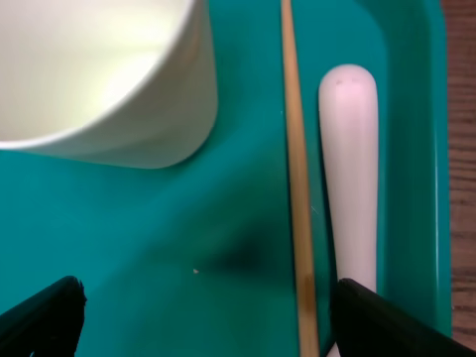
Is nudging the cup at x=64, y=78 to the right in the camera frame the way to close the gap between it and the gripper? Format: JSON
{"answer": "yes"}

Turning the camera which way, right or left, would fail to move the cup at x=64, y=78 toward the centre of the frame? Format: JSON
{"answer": "right"}

